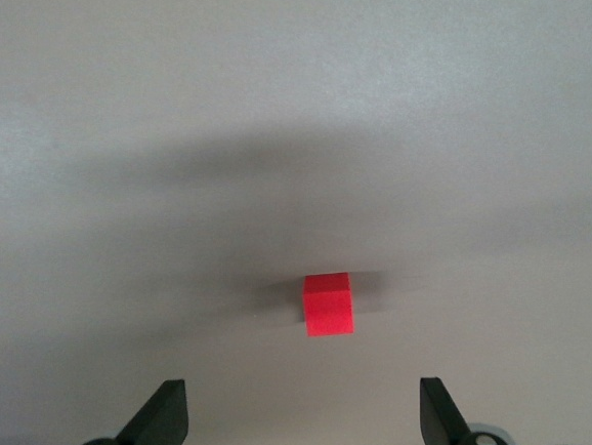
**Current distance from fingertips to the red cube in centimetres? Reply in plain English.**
Around 12.6 cm to the red cube.

